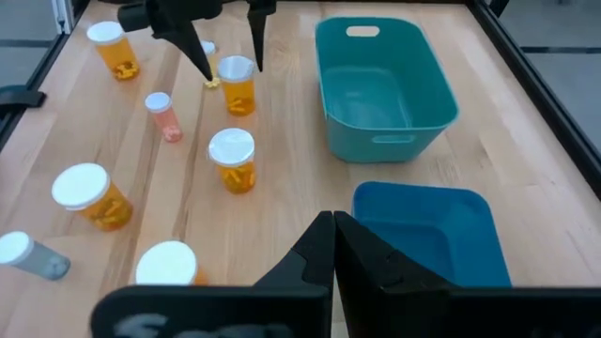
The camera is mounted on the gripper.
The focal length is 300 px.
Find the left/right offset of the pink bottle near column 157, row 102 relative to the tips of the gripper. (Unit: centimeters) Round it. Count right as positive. -17
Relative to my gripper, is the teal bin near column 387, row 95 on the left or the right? right
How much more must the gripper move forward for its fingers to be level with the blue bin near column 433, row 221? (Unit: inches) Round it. 8
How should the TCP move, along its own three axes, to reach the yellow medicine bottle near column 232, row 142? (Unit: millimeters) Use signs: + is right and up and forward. -80, -24, 196
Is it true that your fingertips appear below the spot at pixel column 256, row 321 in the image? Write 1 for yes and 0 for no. 0
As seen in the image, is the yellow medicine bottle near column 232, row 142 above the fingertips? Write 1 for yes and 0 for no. 1
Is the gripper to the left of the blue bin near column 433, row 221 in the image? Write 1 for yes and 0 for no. 1
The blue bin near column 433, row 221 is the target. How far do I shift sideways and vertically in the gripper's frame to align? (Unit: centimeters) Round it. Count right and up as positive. 13, -11
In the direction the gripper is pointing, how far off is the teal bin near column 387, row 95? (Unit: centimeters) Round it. 36
